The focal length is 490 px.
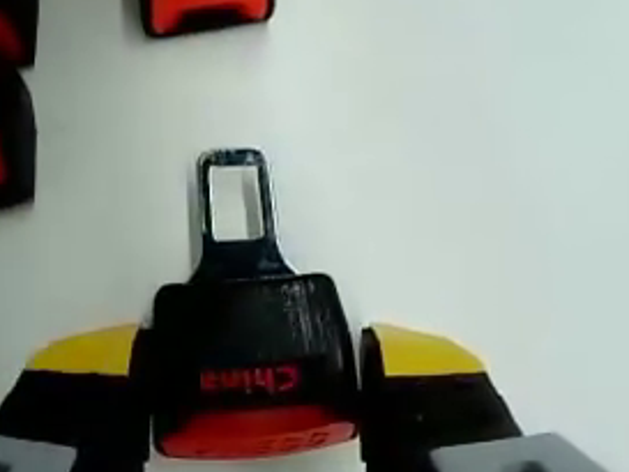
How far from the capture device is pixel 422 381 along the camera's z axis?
3.75 inches

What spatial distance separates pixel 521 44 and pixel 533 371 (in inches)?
5.88

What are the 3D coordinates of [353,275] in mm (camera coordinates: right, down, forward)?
(13, 13, 156)

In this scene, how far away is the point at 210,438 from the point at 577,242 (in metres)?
0.150

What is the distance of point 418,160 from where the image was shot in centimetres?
17.5

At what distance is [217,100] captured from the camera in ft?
0.555

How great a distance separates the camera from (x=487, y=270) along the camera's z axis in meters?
0.165

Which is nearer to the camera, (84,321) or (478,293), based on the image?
(84,321)

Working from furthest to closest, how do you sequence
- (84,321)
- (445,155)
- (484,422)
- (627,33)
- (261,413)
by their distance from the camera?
(627,33) > (445,155) > (84,321) > (261,413) > (484,422)

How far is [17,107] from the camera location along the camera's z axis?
0.421 feet

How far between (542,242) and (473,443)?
119 millimetres

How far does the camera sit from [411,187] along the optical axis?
0.171 m

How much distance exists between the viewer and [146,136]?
0.521 feet

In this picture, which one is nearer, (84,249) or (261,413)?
(261,413)

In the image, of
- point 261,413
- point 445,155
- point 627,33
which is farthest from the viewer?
point 627,33

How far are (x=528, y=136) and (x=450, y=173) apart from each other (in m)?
0.046

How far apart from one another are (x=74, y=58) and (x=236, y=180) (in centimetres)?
8.4

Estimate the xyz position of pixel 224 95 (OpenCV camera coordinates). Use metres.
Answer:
(-0.032, -0.051, 0.170)

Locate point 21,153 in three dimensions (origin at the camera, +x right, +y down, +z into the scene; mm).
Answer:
(-88, -22, 129)

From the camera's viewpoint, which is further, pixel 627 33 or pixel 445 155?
pixel 627 33

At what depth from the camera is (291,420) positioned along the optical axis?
11.5cm

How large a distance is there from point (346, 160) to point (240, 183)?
0.040 metres

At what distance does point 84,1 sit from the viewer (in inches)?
6.87
